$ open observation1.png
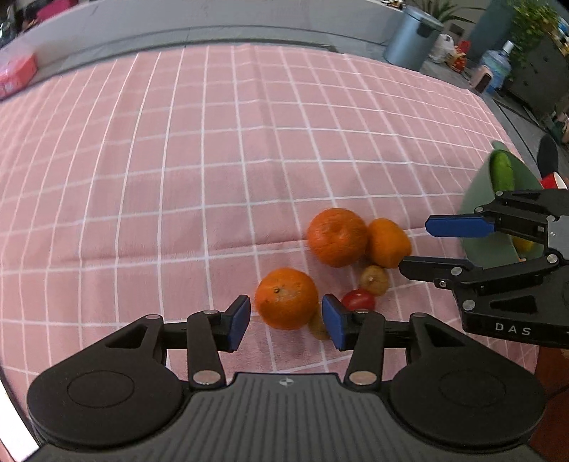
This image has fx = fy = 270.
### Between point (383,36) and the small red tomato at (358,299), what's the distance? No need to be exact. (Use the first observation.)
1823mm

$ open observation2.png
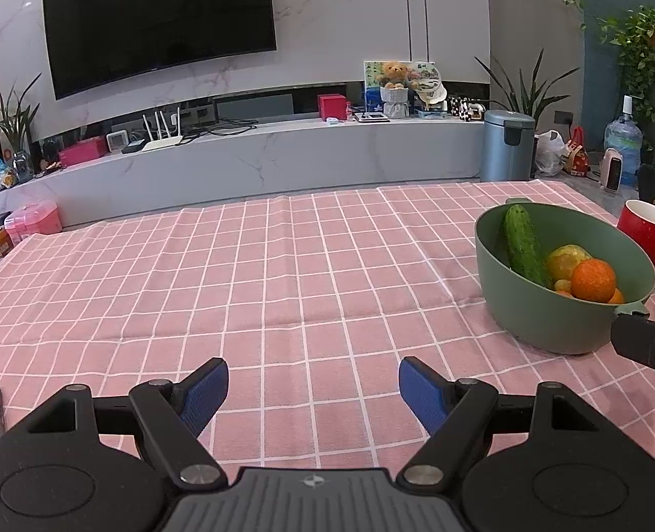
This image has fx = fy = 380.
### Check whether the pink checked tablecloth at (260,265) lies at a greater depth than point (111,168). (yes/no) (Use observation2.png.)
no

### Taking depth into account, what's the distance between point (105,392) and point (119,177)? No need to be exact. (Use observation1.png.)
230mm

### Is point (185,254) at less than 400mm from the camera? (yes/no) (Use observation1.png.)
yes

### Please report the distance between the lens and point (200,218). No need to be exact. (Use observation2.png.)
609mm

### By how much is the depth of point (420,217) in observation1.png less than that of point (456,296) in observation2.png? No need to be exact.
133mm

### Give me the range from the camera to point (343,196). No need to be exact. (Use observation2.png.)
646mm

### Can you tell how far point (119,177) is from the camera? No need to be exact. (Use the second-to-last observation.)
218mm

